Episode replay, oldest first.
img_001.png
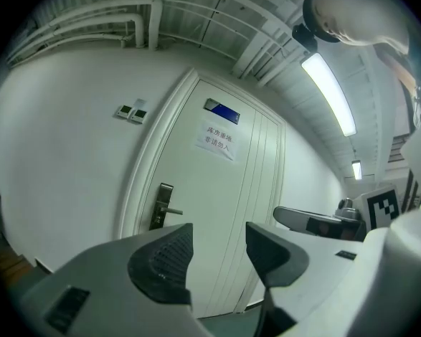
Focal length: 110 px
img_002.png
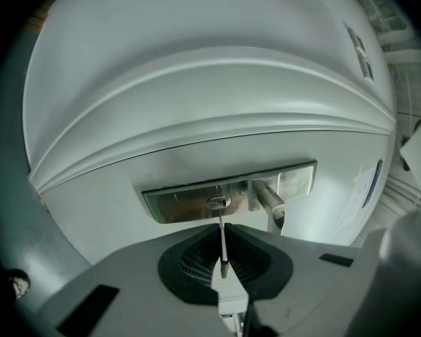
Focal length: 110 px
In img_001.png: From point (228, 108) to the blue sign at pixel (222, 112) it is 7.2 cm.
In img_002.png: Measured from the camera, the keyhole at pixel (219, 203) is 16.0 cm away.
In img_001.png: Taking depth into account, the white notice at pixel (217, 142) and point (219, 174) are 22.3 cm apart.
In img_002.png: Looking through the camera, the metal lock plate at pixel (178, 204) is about 16.1 cm away.
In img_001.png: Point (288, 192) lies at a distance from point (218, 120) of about 90.5 cm.
